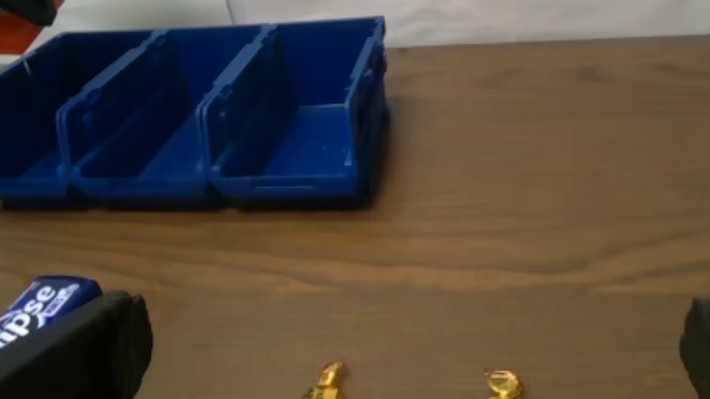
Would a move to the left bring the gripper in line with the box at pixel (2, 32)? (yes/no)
yes
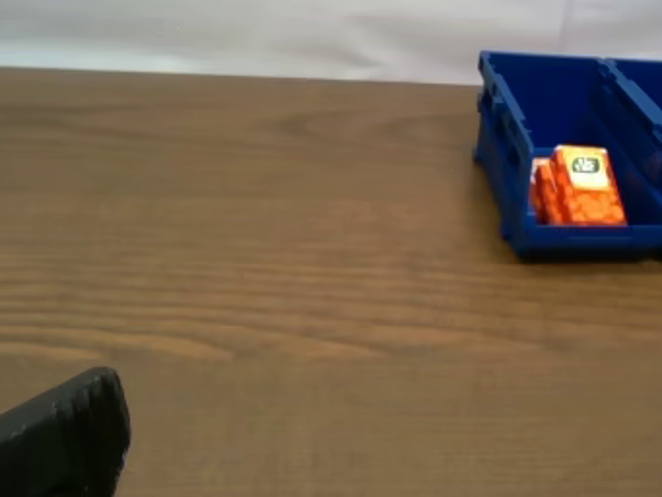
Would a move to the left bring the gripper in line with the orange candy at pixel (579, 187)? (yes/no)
no
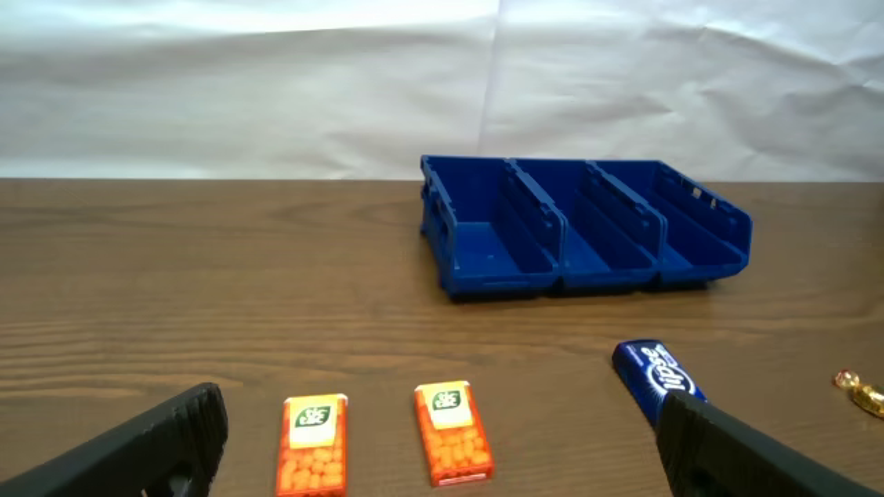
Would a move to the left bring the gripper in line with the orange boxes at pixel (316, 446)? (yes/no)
yes
